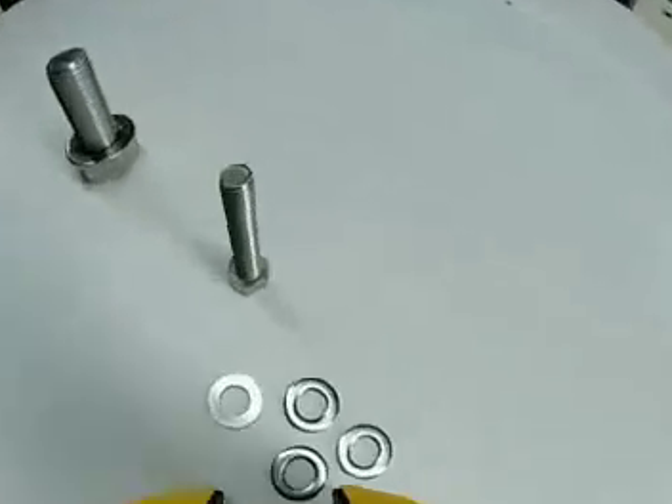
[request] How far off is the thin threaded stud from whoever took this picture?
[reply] 4.7 in
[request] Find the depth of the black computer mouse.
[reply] I can't spot any black computer mouse.
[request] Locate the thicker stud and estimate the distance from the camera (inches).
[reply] (86, 107), 5.6 in
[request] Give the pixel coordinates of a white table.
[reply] (482, 184)
